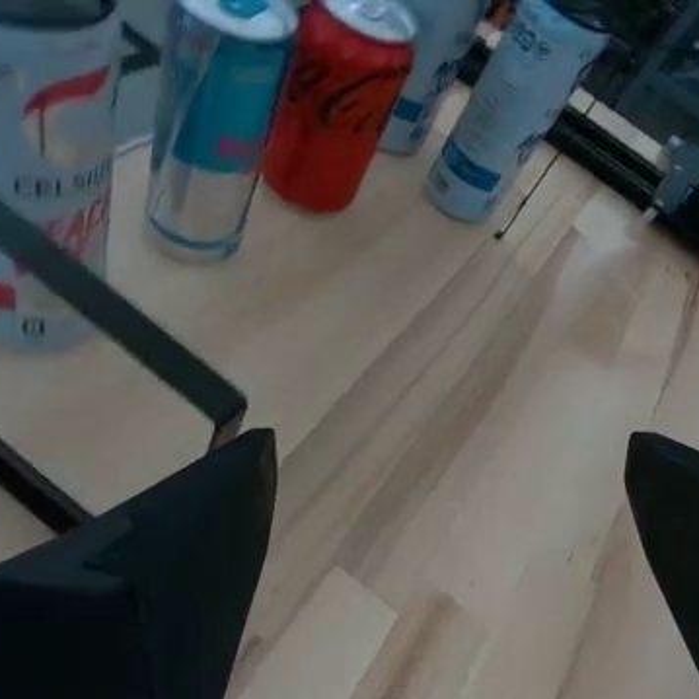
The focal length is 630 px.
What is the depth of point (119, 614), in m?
0.06
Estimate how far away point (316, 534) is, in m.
0.33
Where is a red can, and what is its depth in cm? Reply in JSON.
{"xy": [353, 39], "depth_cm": 31.6}
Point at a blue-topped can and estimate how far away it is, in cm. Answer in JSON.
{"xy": [226, 37], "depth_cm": 24.8}
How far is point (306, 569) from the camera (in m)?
0.32
